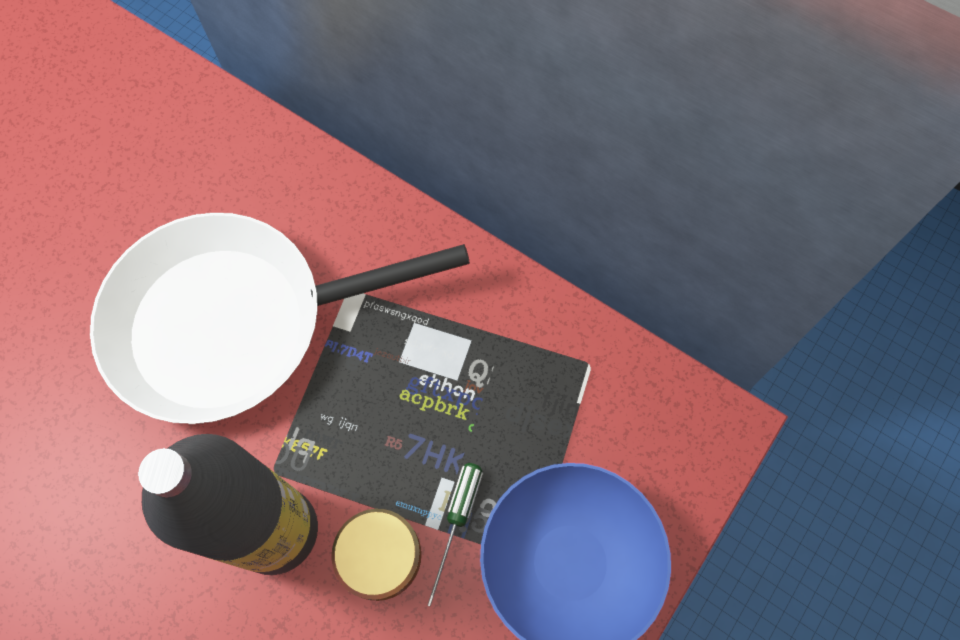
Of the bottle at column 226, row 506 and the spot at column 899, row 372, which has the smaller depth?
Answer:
The bottle at column 226, row 506
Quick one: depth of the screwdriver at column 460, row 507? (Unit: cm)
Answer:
Approx. 83.2 cm
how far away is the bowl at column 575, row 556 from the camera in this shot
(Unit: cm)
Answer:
Approx. 82.8 cm
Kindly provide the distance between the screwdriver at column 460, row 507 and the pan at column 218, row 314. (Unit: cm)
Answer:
Approx. 34.7 cm
